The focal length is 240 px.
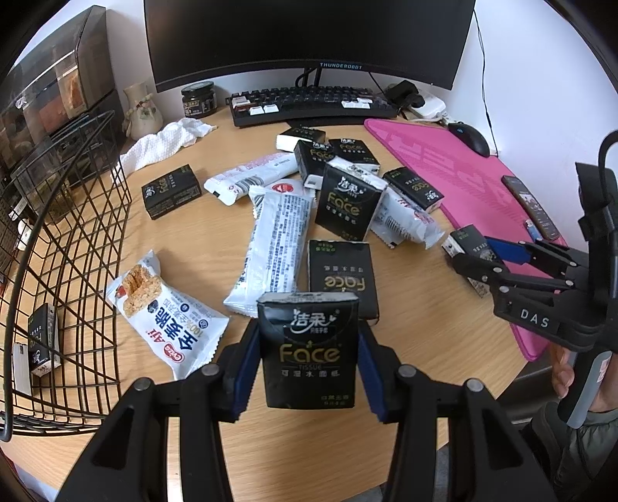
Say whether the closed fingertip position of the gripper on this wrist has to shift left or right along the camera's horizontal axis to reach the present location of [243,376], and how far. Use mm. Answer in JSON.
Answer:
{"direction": "left", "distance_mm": 22}

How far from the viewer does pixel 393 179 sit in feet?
0.78

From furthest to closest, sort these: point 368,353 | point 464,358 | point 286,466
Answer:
1. point 464,358
2. point 286,466
3. point 368,353

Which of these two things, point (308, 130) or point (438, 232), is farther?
point (308, 130)

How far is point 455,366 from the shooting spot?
149 mm

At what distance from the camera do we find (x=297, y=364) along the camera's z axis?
0.342 ft

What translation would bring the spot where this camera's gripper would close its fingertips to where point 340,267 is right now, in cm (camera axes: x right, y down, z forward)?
(2.5, -3.2, 4.0)

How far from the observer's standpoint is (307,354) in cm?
10.4

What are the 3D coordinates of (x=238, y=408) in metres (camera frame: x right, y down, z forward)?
(-0.023, 0.048, 0.066)

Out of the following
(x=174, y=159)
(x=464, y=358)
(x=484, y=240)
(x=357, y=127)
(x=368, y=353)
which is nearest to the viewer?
(x=368, y=353)

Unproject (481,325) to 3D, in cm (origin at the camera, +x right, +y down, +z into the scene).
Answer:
(16.0, 5.7, 16.9)

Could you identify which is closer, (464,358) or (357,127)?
(464,358)

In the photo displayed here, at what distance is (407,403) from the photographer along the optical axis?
61mm

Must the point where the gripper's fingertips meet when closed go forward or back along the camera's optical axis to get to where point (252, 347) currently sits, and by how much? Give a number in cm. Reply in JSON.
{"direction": "back", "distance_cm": 3.7}

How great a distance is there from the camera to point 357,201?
0.566 feet

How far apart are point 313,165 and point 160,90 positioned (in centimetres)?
25.2

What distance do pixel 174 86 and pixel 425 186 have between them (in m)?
0.35

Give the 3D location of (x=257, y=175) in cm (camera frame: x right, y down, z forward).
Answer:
(-5.0, -8.9, 22.7)

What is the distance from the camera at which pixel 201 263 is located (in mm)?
189

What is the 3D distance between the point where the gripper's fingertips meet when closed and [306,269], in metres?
0.07

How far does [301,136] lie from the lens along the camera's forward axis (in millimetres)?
258

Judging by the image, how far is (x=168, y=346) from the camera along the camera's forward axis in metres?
0.12

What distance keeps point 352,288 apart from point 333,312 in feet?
0.20

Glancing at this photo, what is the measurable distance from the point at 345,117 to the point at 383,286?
33.4 cm

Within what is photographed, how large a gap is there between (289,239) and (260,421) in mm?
129

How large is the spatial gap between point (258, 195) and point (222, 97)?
0.35 m

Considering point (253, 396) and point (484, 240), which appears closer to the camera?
point (253, 396)
